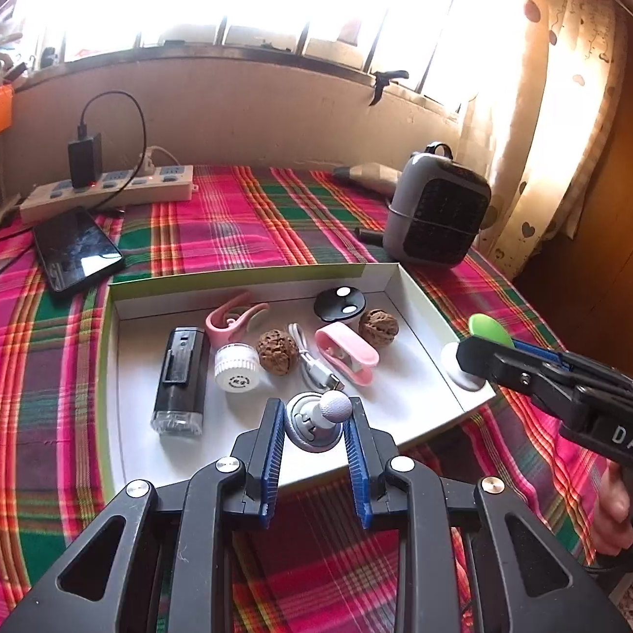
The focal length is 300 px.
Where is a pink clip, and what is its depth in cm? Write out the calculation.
Pixel: (341, 345)
Opposite edges: (319, 329), (372, 372)
Size in pixels = sqrt((372 - 319)^2 + (372 - 329)^2) = 68 px
Real size: about 4.7 cm
Depth = focal length * real size / size in pixels = 300 * 4.7 / 68 = 20.7 cm
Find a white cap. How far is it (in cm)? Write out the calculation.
Pixel: (238, 370)
Opposite edges: (237, 343), (237, 392)
Size in pixels = 392 - 343 = 49 px
Real size: about 2.9 cm
Depth = focal length * real size / size in pixels = 300 * 2.9 / 49 = 17.8 cm
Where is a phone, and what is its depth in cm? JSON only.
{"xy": [76, 255], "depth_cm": 20.8}
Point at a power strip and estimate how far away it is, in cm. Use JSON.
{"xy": [171, 183], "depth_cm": 30.5}
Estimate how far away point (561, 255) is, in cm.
72.8
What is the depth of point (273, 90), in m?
0.387
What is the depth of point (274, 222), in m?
0.333
